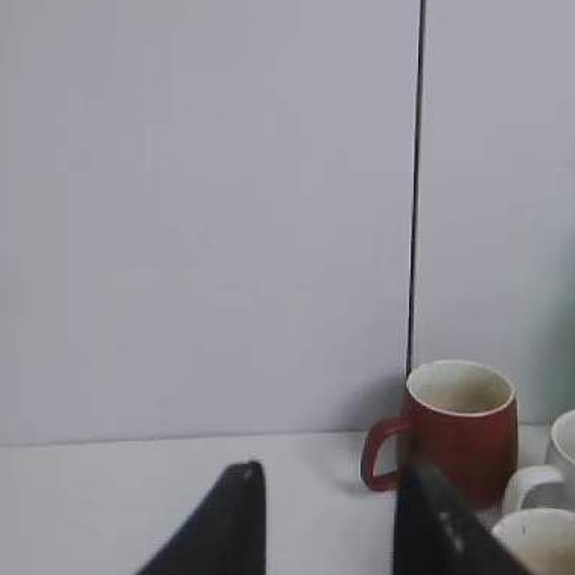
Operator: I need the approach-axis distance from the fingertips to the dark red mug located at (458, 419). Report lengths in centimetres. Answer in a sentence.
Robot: The forward distance from the fingertips along the gripper's pointing direction to the dark red mug located at (458, 419) is 36.2 cm.
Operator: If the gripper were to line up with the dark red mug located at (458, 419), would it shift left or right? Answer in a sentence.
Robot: With the gripper as reference, the dark red mug located at (458, 419) sits to the right.
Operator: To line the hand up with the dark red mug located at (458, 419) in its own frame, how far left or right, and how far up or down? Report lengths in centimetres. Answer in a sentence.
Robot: To center the dark red mug located at (458, 419) on the tool axis, the gripper moves 9.7 cm right and 17.8 cm down.
